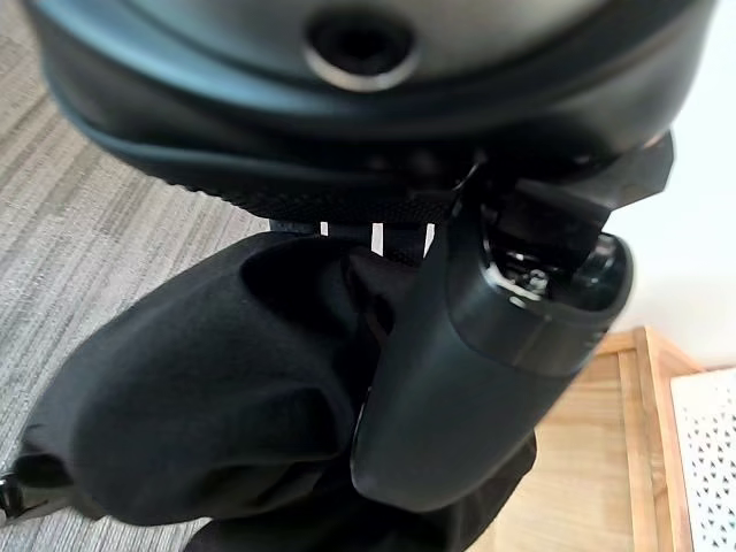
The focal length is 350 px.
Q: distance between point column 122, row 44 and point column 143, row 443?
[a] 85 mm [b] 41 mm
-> a
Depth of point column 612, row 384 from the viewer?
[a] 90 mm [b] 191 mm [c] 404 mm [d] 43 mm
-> c
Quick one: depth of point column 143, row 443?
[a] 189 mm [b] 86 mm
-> b
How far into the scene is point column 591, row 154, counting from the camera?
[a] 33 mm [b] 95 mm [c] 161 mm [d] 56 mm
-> d
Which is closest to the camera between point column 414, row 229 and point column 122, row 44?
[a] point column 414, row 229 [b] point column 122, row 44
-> b
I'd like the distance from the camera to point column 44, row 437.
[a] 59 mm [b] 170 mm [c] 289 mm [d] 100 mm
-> d
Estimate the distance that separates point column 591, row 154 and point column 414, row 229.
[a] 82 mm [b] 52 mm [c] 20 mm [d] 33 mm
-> b
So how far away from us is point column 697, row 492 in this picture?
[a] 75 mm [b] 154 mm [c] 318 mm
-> c
